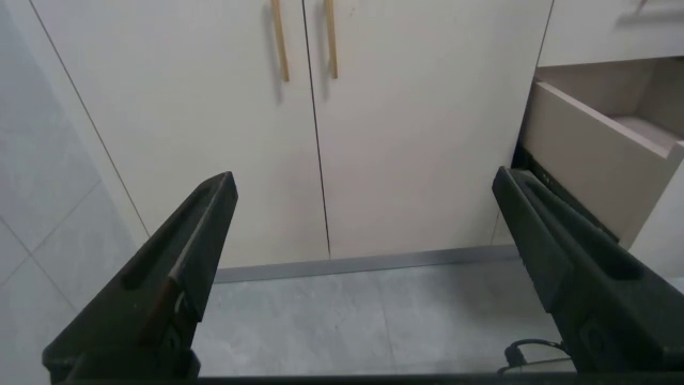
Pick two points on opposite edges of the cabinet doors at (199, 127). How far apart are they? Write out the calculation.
Actual size ~ 39.1 cm
Opposite edges: (101, 138), (313, 115)
Size in pixels = sqrt((313 - 101)**2 + (138 - 115)**2) = 213 px
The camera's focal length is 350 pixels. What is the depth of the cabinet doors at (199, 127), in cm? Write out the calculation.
Distance = focal length * actual size / size in pixels = 350 * 39.1 / 213 = 64.2 cm
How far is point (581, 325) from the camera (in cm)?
8.2
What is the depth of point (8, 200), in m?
0.475
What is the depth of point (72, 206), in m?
0.592
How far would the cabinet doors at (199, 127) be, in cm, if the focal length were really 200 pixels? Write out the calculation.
Distance = focal length * actual size / size in pixels = 200 * 39.1 / 213 = 36.7 cm
